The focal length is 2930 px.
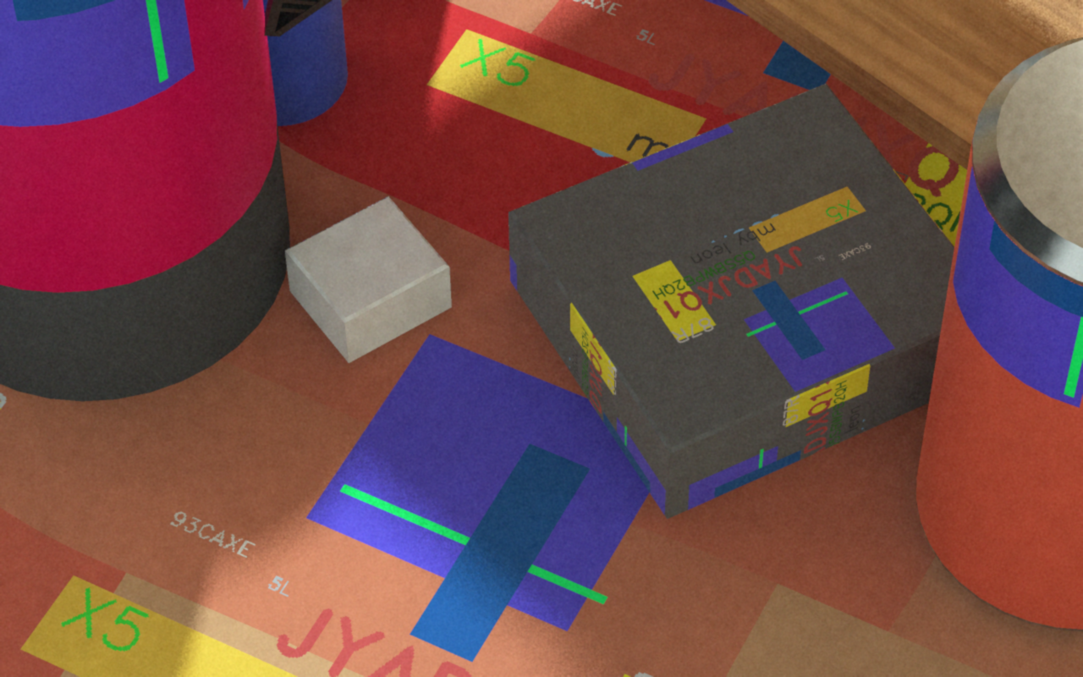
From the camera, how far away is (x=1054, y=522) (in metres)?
0.590

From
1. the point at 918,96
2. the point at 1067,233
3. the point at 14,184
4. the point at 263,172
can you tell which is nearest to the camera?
the point at 1067,233

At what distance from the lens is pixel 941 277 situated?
2.129 feet

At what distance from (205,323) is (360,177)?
67 millimetres

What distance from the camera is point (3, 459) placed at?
654 millimetres

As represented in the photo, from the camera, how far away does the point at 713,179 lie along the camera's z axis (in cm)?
66.7

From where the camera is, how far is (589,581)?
0.633m

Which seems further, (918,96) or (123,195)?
(918,96)

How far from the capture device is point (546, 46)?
2.390ft

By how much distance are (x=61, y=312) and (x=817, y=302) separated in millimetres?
166

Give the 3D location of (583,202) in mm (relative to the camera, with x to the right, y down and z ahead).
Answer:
(9, -31, 663)

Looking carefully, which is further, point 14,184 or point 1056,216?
point 14,184

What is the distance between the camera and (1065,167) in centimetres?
54.3

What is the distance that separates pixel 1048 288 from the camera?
0.538m

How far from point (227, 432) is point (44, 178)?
0.084 m

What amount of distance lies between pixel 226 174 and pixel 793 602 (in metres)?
0.153

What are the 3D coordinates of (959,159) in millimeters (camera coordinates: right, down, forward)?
(100, -43, 703)
